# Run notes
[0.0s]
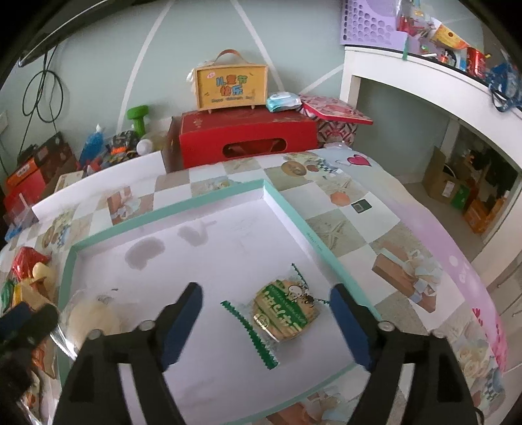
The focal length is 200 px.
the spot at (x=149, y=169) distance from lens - 34 centimetres
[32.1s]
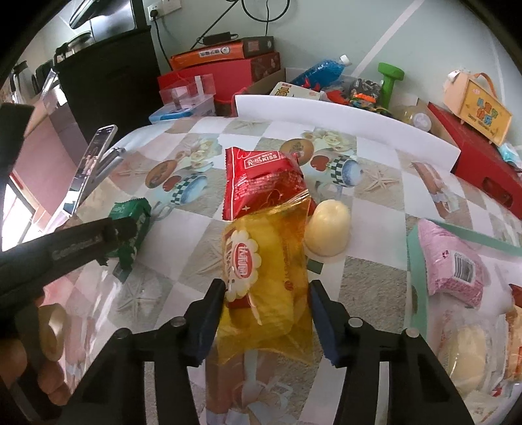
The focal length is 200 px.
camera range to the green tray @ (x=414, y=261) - 13 centimetres
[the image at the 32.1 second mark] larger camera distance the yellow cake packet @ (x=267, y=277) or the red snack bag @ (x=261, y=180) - the red snack bag
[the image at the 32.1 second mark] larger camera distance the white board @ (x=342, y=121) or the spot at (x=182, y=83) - the spot at (x=182, y=83)
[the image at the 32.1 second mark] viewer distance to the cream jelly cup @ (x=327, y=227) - 13 centimetres
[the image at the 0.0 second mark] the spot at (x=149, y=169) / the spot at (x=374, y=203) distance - 40 centimetres
